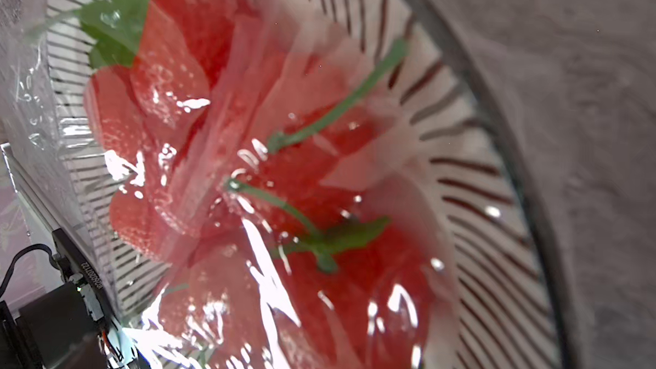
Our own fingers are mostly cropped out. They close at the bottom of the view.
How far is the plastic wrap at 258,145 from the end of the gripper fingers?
5.3 cm
